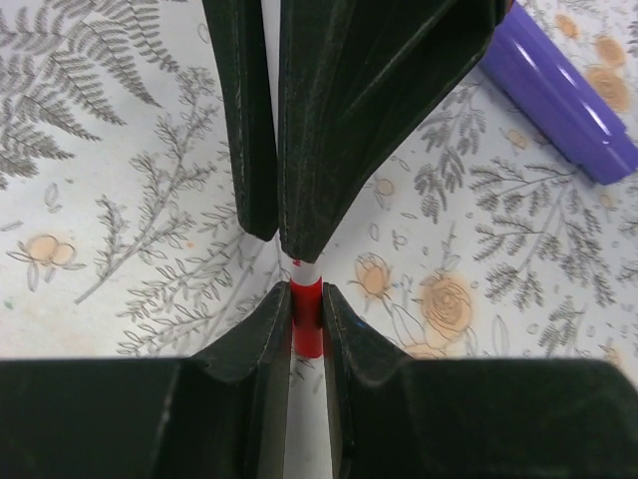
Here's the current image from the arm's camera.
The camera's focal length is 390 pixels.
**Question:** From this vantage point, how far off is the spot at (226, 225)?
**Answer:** About 6.6 in.

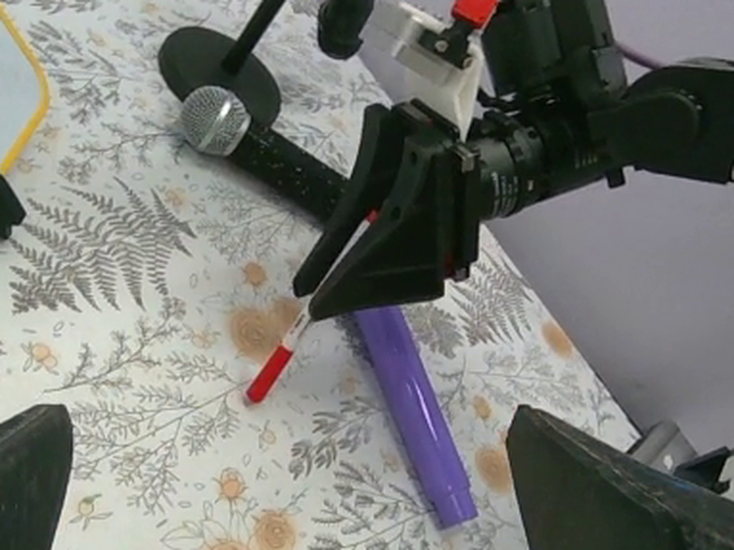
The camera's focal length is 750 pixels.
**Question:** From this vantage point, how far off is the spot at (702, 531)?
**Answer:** About 3.4 in.

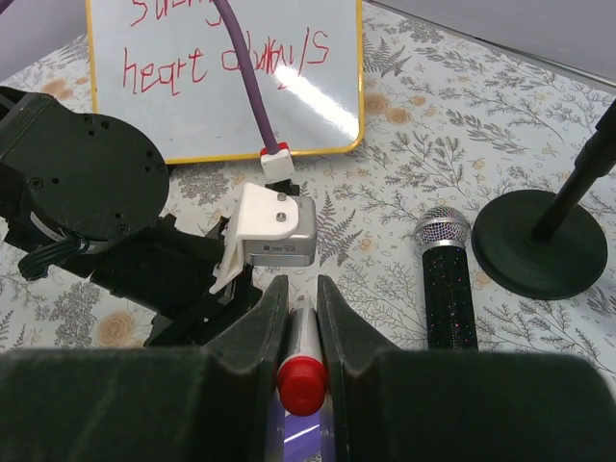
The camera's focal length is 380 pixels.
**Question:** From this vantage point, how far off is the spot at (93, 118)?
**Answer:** About 6.4 in.

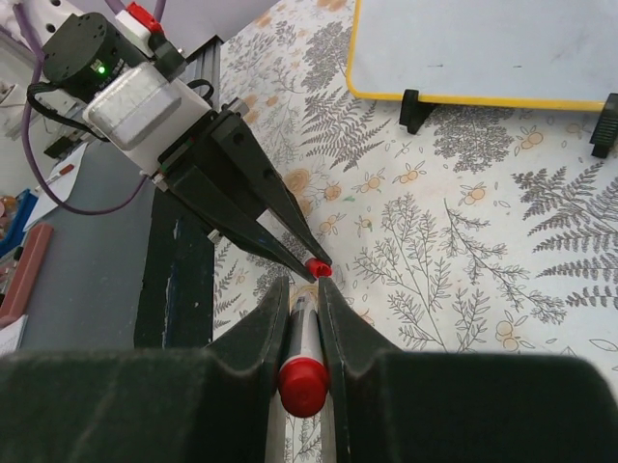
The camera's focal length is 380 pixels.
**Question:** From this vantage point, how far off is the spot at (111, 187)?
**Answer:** About 27.4 in.

